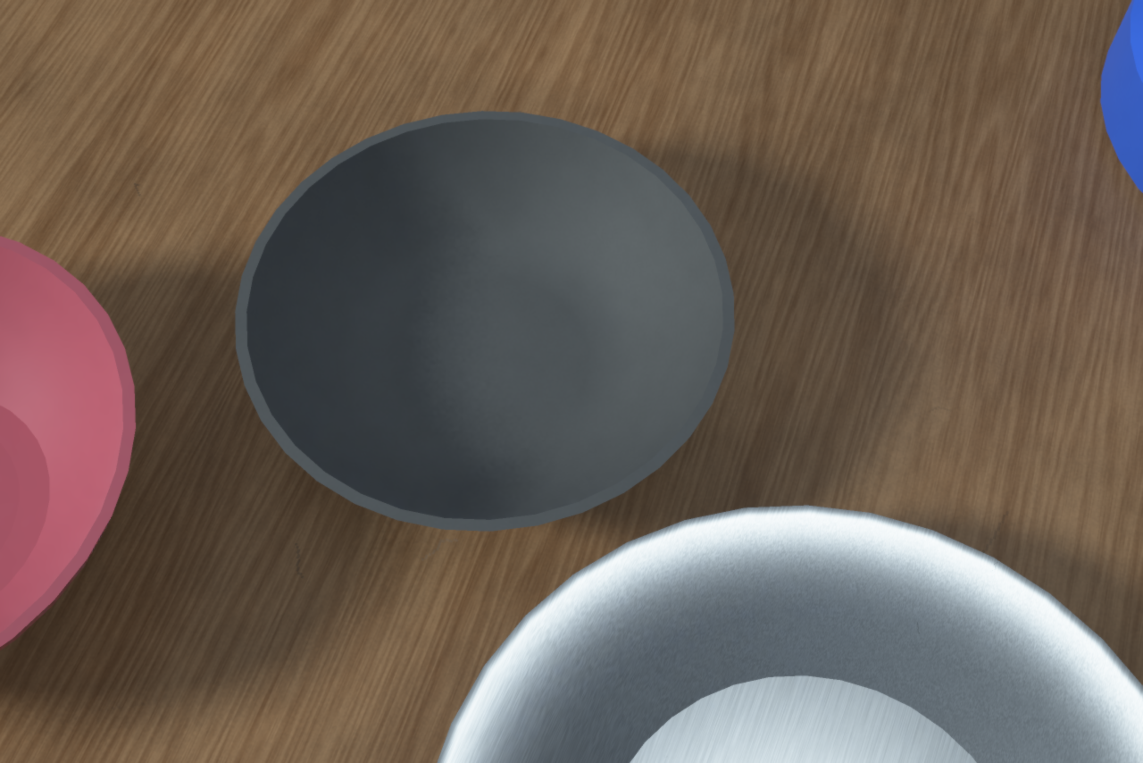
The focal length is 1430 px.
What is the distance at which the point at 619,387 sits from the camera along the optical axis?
15.50 inches

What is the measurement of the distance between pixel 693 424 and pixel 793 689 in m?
0.069

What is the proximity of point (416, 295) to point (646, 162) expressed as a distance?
2.98 inches

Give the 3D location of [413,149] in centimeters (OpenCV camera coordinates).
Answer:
(-4.5, -6.6, 40.7)

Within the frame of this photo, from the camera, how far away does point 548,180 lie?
0.412m

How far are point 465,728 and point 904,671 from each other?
10.9 cm

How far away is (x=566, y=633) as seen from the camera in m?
0.346

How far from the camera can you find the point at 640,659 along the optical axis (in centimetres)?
34.9

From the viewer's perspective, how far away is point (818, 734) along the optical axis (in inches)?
13.65

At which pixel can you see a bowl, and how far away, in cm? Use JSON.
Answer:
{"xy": [484, 321], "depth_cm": 40.6}

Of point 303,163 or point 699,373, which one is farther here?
point 303,163

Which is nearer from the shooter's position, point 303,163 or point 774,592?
point 774,592

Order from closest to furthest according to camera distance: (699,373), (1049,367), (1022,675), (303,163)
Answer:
(1022,675) → (699,373) → (1049,367) → (303,163)

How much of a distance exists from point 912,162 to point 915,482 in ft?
0.361

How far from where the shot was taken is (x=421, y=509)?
0.353 m

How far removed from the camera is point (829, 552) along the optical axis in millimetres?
358

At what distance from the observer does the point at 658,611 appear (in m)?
0.352

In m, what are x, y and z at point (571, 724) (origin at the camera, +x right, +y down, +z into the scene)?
(0.000, 0.082, 0.341)
